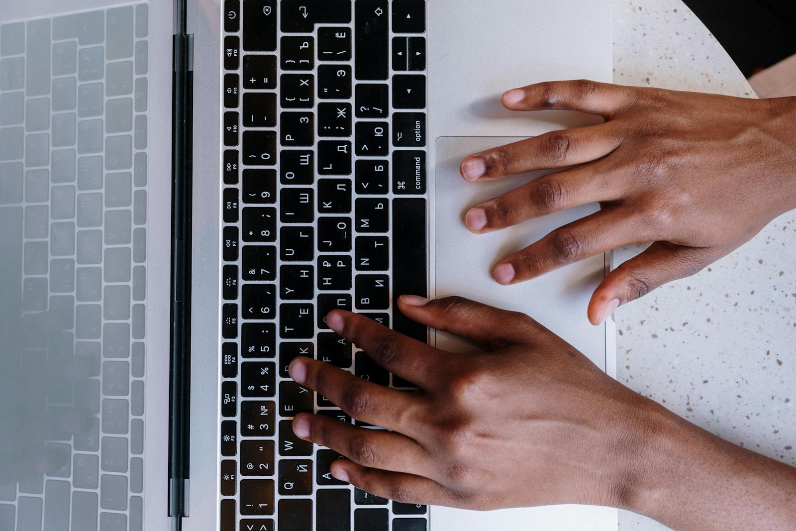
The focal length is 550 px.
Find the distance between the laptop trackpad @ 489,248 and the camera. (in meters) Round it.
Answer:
0.27 m
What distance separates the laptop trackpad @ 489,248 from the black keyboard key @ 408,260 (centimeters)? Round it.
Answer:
4 cm
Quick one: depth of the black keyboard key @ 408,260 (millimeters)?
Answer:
272 mm
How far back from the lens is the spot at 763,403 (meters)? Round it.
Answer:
0.29 m
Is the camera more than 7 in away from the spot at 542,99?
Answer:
Yes
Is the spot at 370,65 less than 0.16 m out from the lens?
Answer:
No
